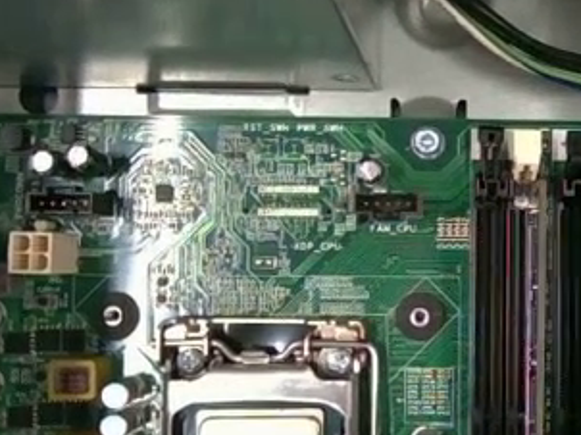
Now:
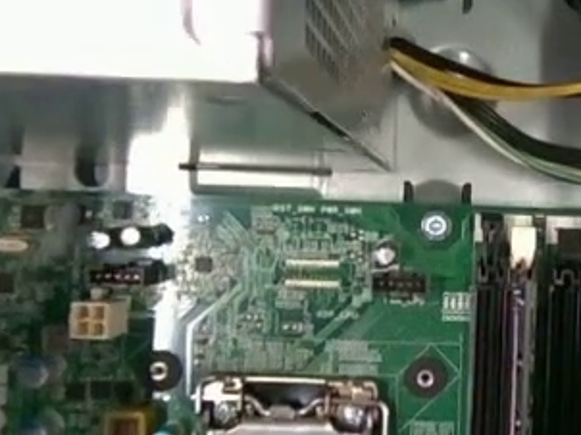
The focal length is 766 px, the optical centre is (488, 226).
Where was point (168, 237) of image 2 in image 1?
[123, 164]
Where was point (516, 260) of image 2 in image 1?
[520, 169]
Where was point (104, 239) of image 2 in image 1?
[48, 160]
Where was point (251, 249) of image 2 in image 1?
[217, 174]
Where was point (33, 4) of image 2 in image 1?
out of view
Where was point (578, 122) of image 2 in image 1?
out of view
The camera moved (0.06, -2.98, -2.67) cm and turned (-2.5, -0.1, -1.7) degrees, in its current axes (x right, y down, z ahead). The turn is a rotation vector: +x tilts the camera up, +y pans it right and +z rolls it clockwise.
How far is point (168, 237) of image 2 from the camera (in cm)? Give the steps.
Match in image 1: (123, 164)
Lens distortion: small
Corrected for the turn = (123, 164) rotated by (2.5, 0.1, 1.7) degrees = (125, 119)
Shift in y = 119 - 237 = -118 px
Pixels from centre = 119 - 226 = -107 px
Depth = (focal length * move down - pixels from centre * move ahead) / shift = (766 * (-2.98) - (-107) * (-2.67)) / (-118) = (-2282.68 - 285.69) / (-118) = -2568.37 / (-118) = 21.8 cm
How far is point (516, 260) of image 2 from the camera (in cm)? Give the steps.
Match in image 1: (520, 169)
Lens distortion: small
Corrected for the turn = (520, 169) rotated by (2.5, 0.1, 1.7) degrees = (524, 136)
Shift in y = 136 - 260 = -124 px
Pixels from centre = 136 - 226 = -90 px
Depth = (focal length * move down - pixels from centre * move ahead) / shift = (766 * (-2.98) - (-90) * (-2.67)) / (-124) = (-2282.68 - 240.3) / (-124) = -2522.98 / (-124) = 20.3 cm
